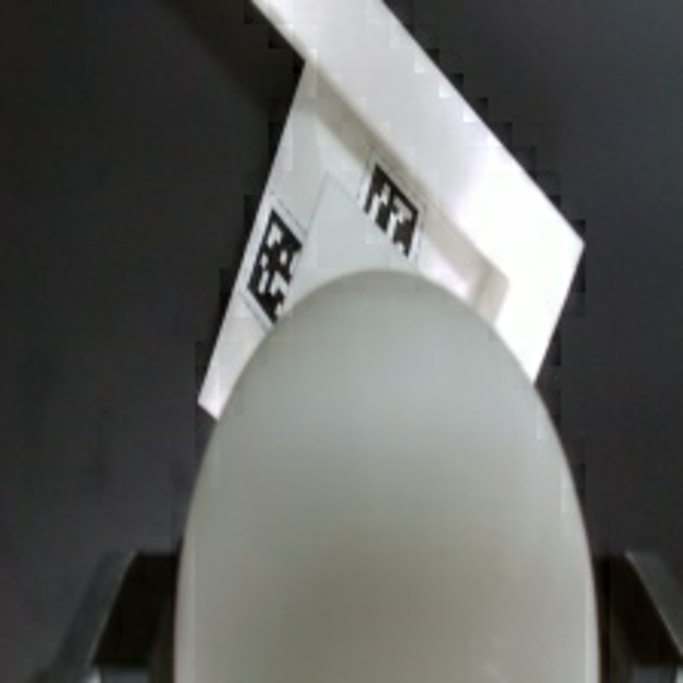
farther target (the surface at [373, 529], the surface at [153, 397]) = surface at [153, 397]
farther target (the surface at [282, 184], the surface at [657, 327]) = surface at [657, 327]
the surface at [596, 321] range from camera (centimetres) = 21.3
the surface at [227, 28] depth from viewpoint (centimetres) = 18.6
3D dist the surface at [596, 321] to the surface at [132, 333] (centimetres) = 19.7
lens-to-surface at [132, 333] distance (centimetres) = 19.6
